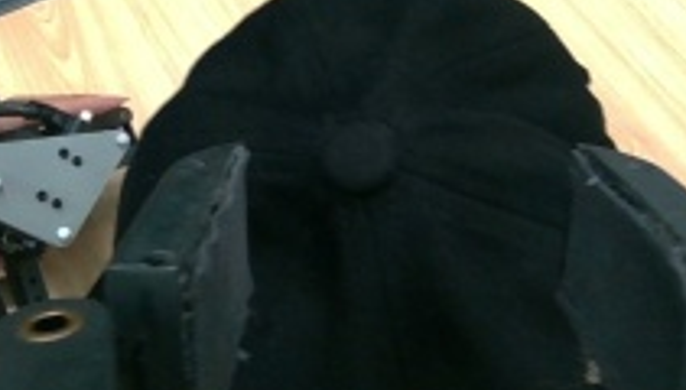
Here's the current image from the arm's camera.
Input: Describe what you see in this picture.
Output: A dark cap with a button on its crown lies on a wood-look surface between two dark gripper fingers, with a metal plate and other hardware at the left.
Input: Which of these is closer to the viewer: the surface at <73, 47> or the surface at <356, 69>?
Output: surface at <356, 69>
Input: For this image, determine the depth of the round top button at <359, 154>. [inches] Number only.
Output: 5.9
Input: Which is further into the scene, the surface at <359, 69> or the surface at <625, 186>?
Output: surface at <359, 69>
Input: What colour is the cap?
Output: Black
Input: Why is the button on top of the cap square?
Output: The button on top of the cap is actually round, not square.
